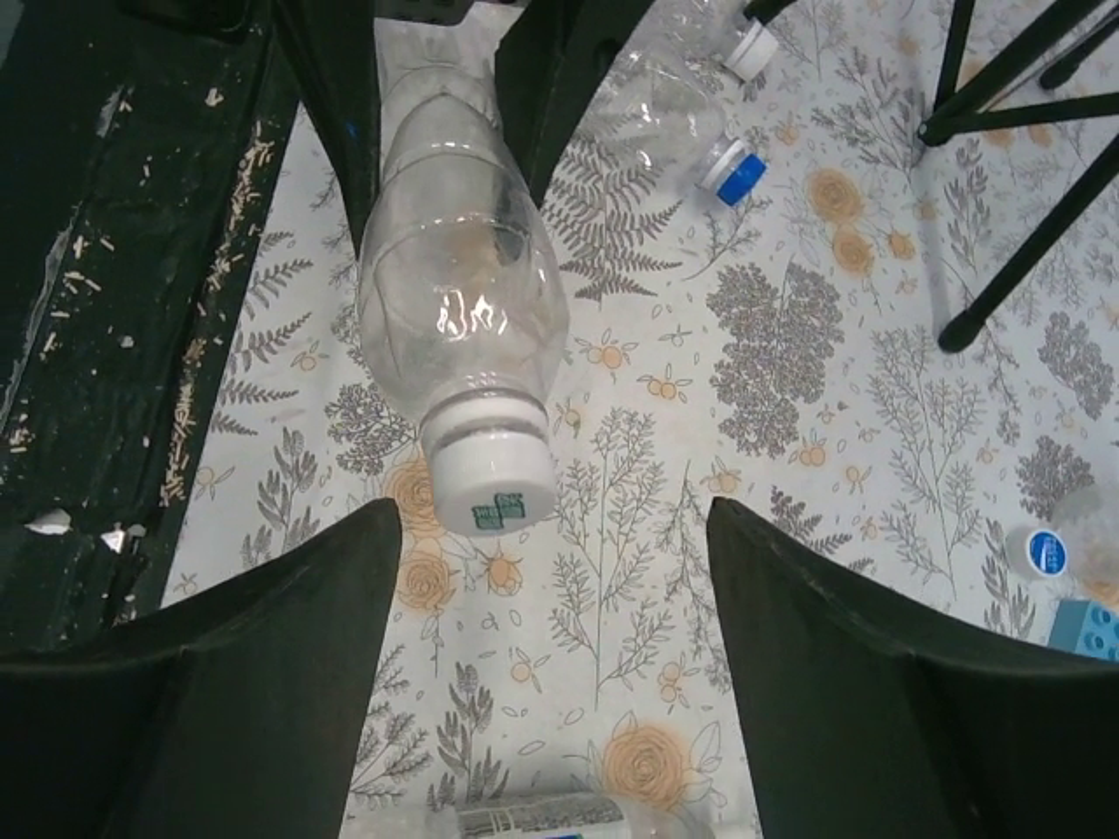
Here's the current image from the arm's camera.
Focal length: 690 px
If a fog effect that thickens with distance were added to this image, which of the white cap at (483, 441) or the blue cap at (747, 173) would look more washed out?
the blue cap

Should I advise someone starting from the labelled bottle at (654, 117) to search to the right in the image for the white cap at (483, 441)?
no

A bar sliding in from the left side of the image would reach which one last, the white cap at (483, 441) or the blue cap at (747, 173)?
the blue cap

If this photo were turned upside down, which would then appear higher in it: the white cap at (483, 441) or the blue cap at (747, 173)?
the white cap

